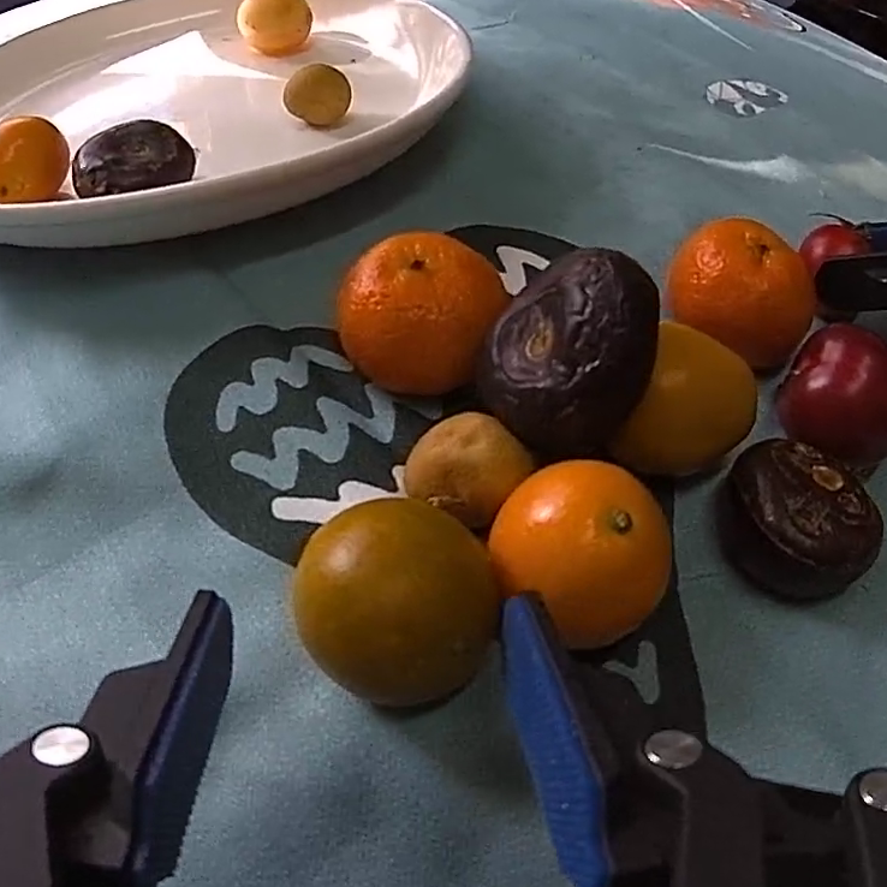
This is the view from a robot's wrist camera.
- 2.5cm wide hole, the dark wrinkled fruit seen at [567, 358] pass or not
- Nope.
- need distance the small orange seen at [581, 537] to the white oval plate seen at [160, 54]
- Estimated: 34.4cm.
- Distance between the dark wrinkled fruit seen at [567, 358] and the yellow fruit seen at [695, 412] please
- It's about 3.8cm.
